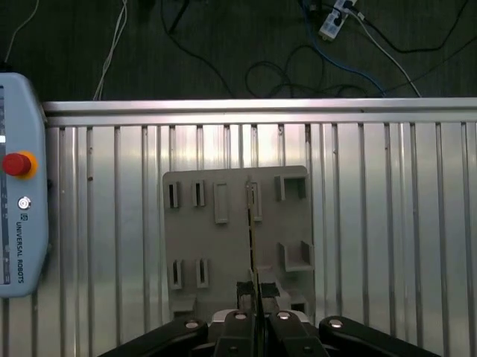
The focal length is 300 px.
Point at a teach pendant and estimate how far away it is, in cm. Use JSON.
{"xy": [21, 216], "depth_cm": 38.0}
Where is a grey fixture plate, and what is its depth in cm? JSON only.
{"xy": [232, 253], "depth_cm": 41.8}
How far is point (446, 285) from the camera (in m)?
0.432
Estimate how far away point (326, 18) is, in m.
1.279
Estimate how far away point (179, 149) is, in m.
0.429
